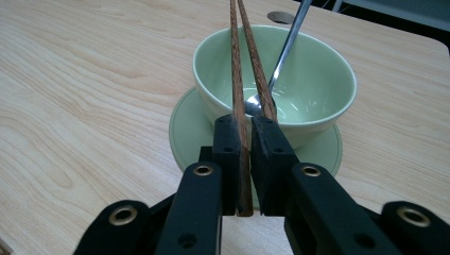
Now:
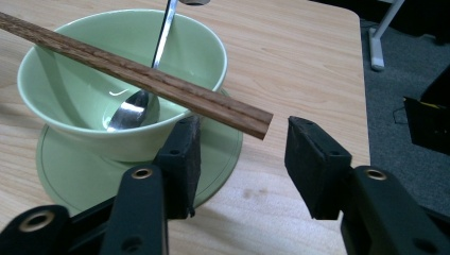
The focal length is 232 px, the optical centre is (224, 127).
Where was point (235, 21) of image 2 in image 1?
hidden
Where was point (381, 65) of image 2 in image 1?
hidden
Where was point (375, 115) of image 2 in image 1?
hidden
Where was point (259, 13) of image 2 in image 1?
[344, 36]
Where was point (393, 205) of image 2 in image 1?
on the gripper
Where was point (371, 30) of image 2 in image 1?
hidden
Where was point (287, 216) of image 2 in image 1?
hidden
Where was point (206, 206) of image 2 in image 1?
hidden
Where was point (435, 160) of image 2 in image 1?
out of view
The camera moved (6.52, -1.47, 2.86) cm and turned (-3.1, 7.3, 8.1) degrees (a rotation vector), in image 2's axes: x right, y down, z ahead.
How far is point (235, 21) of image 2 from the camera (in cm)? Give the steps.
Same point in image 1: hidden, so can't triangulate
Depth ~ 31.9 cm
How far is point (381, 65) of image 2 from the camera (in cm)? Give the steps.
Same point in image 1: hidden, so can't triangulate
Depth ~ 135.1 cm
